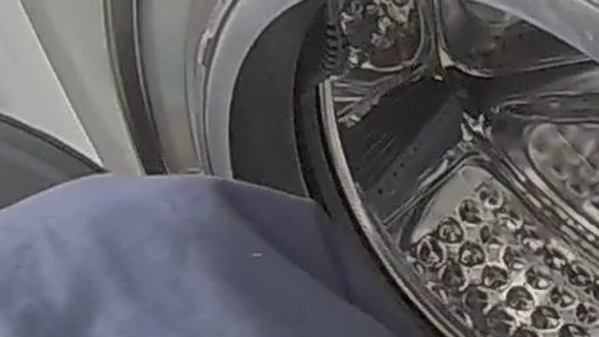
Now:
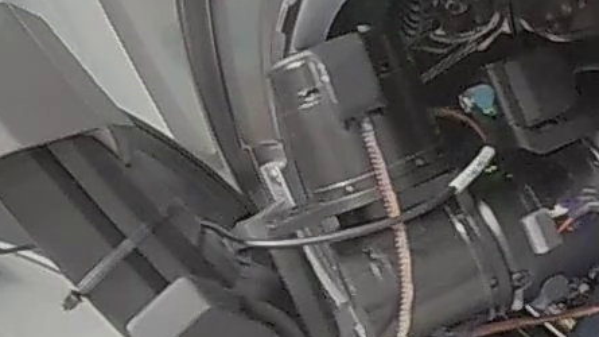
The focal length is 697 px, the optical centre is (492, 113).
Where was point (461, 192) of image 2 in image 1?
moved
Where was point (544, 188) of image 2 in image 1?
moved
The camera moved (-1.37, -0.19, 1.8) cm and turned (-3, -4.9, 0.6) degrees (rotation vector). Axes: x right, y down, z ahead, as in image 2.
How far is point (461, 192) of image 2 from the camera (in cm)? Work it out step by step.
Same point in image 1: it moved, so can't triangulate
Depth ≈ 25.9 cm
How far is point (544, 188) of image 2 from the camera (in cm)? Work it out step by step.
Same point in image 1: it moved, so can't triangulate
Depth ≈ 27.0 cm
